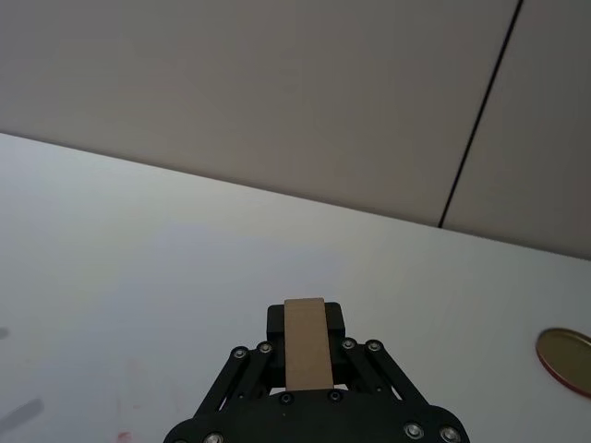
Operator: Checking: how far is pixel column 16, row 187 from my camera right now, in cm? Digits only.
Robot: 46.5
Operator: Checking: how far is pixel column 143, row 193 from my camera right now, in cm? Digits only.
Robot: 47.6
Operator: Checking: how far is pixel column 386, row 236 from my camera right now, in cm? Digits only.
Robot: 44.5
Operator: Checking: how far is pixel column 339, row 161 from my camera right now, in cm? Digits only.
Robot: 46.0
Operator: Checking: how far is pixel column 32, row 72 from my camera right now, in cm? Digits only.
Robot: 50.1
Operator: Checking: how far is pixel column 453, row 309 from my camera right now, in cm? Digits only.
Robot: 36.2
